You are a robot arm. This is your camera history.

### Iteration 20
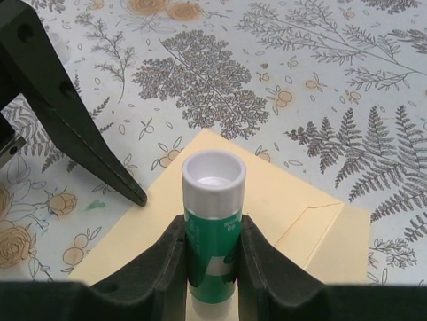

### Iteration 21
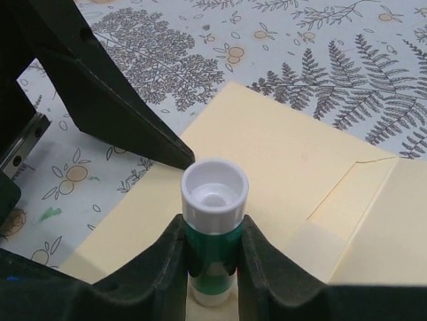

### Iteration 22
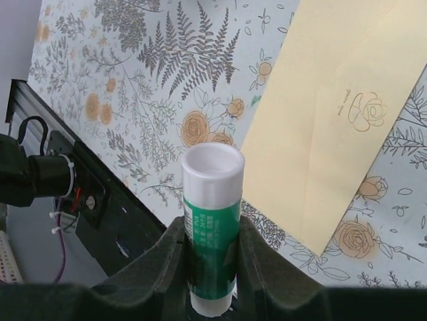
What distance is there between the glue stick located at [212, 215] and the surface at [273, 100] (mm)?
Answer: 206mm
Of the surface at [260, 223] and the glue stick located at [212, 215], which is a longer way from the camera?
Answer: the surface at [260, 223]
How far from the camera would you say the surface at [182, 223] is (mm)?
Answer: 135mm
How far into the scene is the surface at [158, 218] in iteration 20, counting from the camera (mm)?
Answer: 218mm
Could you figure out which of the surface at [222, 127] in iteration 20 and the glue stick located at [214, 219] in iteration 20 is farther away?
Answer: the surface at [222, 127] in iteration 20
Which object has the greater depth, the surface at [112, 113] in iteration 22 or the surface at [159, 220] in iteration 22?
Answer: the surface at [112, 113] in iteration 22
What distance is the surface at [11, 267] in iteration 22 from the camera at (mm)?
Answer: 688mm
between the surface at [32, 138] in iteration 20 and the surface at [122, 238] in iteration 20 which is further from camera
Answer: the surface at [32, 138] in iteration 20
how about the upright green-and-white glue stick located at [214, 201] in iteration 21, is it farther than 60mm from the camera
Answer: yes
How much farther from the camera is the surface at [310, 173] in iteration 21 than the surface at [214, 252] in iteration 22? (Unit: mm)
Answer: 68mm
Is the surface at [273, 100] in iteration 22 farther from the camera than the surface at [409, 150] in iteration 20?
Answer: yes
